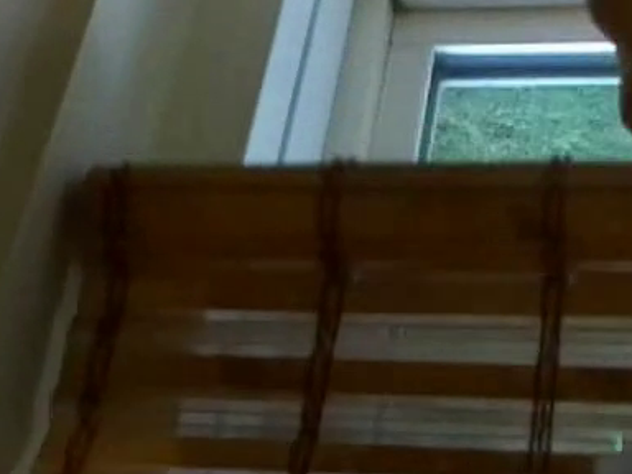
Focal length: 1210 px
**Question:** Depth estimate for pixel (331, 91), please. Roughly is fine.
**Answer:** about 379 mm

**Question:** Depth estimate for pixel (69, 176), please. Roughly is fine.
**Answer:** about 298 mm

**Question:** Depth estimate for pixel (37, 446), please. Roughly is fine.
**Answer:** about 281 mm

**Question:** Depth estimate for pixel (173, 382), please. Roughly is fine.
**Answer:** about 280 mm

